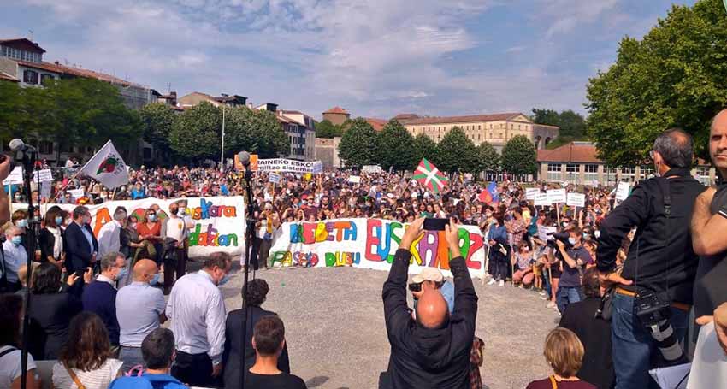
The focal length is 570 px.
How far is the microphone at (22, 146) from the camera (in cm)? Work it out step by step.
Edge pixels: (9, 147), (36, 148)
Real size across the view ≈ 17.2 cm
Apparent size = √((36 - 9)² + (148 - 147)²) = 27 px
Depth = focal length · real size / apparent size = 570 · 17.2 / 27 = 363.1 cm
